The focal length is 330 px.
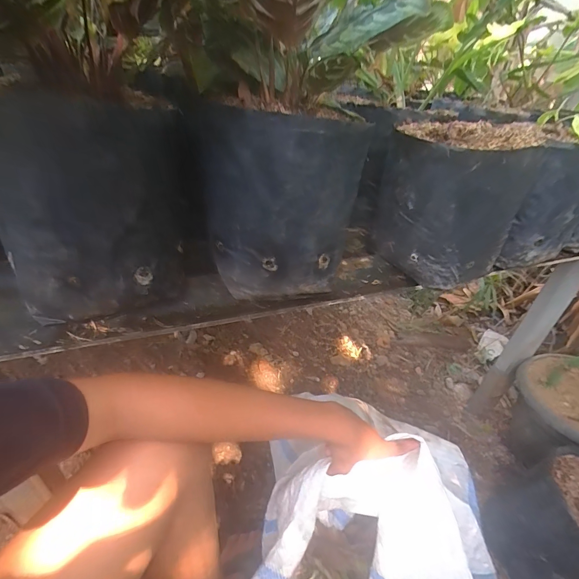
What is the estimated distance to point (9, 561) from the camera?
0.26m

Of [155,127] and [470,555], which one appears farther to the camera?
[470,555]

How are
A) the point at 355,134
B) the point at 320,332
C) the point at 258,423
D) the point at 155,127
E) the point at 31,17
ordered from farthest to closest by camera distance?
the point at 320,332
the point at 258,423
the point at 355,134
the point at 155,127
the point at 31,17

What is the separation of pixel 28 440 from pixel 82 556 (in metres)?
0.11

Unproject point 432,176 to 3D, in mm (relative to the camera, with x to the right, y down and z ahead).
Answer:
(146, -115, 336)

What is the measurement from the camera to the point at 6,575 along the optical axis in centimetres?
25.1

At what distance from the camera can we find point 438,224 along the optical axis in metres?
0.36

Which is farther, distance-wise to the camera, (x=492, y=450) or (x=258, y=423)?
(x=492, y=450)

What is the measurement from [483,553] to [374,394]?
44.4cm

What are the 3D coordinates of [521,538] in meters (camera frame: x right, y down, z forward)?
(0.426, 0.456, 0.605)

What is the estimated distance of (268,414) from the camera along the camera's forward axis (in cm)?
32.9

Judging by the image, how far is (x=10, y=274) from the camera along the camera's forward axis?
0.34 metres

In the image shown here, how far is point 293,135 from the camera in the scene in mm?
261

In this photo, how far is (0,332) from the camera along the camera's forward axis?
0.29m

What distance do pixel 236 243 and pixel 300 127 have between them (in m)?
0.12

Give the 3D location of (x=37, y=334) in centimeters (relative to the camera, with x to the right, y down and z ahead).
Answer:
(-22.4, 4.0, 29.4)

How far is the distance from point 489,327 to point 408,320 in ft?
1.04

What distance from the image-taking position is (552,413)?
2.314 feet

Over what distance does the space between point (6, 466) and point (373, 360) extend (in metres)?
0.96

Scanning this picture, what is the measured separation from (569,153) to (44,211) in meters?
0.52

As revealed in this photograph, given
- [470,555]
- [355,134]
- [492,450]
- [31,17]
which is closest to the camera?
[31,17]

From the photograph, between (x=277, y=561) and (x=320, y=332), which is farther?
(x=320, y=332)

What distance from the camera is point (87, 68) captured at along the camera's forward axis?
248 millimetres
